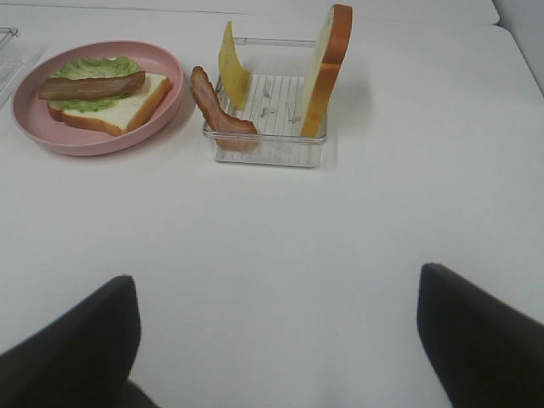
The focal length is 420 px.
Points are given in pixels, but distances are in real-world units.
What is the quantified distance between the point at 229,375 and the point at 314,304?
92 mm

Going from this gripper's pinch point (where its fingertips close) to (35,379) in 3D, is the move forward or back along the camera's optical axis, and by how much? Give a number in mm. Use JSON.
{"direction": "back", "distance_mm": 49}

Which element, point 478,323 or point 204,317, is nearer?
point 478,323

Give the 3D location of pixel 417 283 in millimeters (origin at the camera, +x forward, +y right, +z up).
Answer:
(387, 132, -86)

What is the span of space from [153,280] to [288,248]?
5.10 inches

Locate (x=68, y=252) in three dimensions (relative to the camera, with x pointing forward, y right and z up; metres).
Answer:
(0.412, -0.196, -0.062)

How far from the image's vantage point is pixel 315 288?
384 millimetres

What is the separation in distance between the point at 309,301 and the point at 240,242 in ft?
0.292

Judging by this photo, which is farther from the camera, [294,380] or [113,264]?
[113,264]

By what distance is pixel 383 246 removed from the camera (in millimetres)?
413

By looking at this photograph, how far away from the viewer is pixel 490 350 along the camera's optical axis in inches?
3.39

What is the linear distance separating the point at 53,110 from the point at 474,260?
1.625 ft

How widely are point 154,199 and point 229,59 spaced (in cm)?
20.4

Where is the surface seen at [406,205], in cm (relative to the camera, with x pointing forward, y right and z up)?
(44.5, 14.1, -1.8)

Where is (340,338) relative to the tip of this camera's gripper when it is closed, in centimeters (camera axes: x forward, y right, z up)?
(23.5, 5.7, -9.4)

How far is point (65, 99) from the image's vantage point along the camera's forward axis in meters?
0.516

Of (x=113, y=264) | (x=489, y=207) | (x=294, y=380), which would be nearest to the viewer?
(x=294, y=380)

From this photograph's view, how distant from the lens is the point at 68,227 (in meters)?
0.431

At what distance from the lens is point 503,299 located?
0.378 meters

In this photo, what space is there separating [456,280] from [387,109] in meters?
0.467

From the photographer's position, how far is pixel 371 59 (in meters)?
0.615

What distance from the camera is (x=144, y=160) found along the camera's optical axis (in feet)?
1.612

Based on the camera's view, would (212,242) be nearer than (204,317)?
No

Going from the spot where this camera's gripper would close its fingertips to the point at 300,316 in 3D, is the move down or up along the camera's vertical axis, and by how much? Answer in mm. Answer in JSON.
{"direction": "down", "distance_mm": 79}

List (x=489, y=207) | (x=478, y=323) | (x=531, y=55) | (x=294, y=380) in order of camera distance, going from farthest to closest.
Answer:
(x=531, y=55) → (x=489, y=207) → (x=294, y=380) → (x=478, y=323)

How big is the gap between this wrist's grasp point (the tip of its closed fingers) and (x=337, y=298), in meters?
0.273

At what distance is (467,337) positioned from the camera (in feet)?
0.312
